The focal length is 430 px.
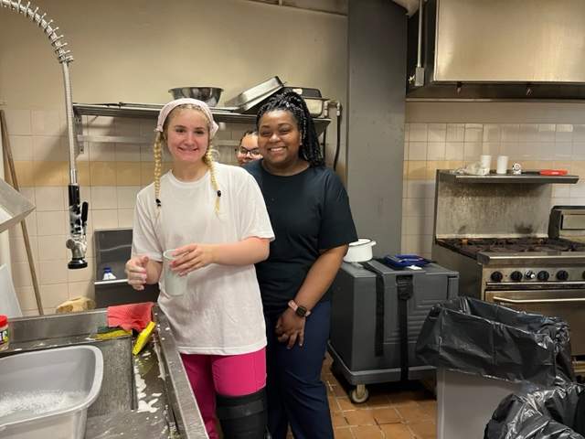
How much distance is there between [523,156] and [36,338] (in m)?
3.19

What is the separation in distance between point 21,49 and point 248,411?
2.48 meters

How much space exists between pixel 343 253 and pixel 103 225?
1.80 metres

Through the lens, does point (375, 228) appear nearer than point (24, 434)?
No

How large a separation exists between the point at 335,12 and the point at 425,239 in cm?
173

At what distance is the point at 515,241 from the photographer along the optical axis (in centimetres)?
286

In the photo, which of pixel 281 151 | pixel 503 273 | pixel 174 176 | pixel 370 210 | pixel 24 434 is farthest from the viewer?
pixel 370 210

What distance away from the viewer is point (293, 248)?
1567 mm

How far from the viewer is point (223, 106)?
9.22 feet

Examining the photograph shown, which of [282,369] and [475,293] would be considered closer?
[282,369]

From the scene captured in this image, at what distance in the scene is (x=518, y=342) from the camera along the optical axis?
1607 millimetres

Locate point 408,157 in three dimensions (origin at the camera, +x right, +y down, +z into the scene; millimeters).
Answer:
(826, -441, 3094)

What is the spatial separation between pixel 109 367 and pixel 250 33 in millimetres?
2440

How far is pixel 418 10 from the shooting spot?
2.58 m

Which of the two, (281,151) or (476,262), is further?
(476,262)

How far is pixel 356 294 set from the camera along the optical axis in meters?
2.26

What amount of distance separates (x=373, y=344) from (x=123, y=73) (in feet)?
7.19

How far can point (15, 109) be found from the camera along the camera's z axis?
8.34 feet

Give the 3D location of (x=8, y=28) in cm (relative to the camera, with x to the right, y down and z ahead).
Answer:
(-164, -110, 250)

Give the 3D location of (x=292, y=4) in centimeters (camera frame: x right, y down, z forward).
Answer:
(0, -146, 293)

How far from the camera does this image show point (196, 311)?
1.24 m

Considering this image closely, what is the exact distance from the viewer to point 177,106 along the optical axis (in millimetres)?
1194

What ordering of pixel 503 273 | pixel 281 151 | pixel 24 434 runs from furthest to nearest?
1. pixel 503 273
2. pixel 281 151
3. pixel 24 434
